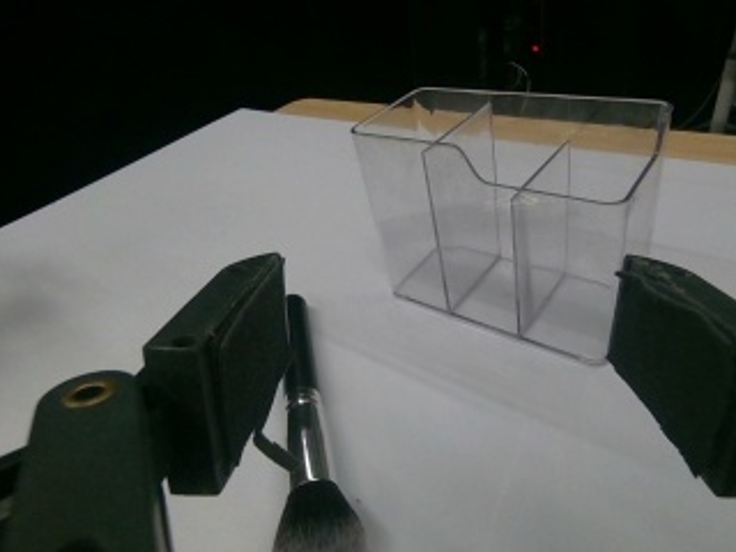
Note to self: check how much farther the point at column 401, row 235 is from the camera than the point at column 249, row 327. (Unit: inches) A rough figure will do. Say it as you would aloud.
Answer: seven inches
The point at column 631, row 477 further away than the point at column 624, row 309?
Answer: yes
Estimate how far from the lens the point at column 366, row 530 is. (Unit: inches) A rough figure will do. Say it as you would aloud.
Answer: seven inches
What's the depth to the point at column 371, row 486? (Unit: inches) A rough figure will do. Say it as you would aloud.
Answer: eight inches
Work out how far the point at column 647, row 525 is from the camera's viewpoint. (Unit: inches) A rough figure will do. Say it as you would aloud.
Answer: six inches
